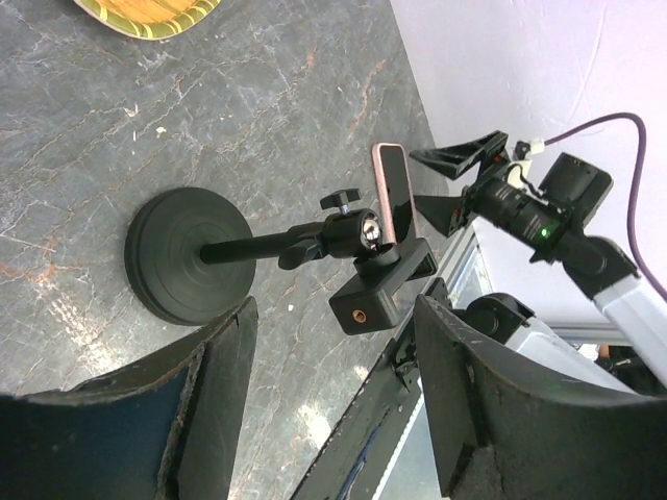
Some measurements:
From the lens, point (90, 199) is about 27.8 centimetres away.
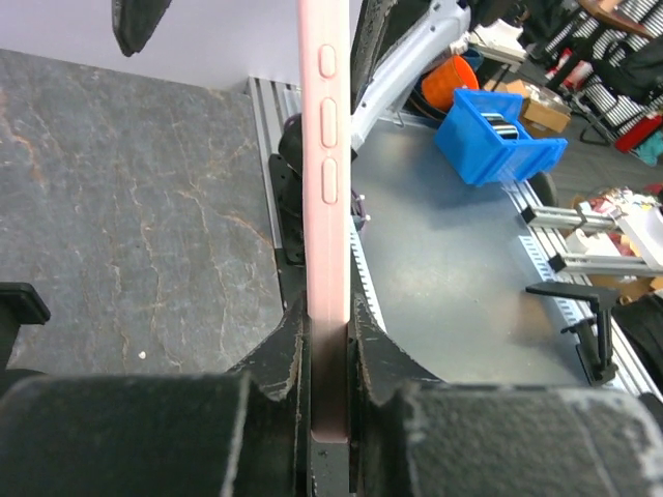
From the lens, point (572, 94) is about 390.5 centimetres away.
